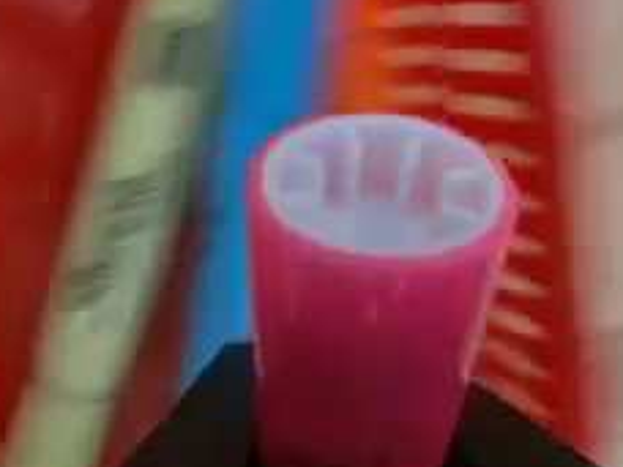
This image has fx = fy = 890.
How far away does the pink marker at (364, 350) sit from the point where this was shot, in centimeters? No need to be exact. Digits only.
7
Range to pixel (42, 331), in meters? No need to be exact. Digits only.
0.19
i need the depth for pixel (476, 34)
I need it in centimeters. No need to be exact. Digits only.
16
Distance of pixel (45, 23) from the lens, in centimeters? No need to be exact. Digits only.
17
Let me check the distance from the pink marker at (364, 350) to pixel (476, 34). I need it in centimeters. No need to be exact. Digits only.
10
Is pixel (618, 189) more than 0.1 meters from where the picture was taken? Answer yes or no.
Yes.
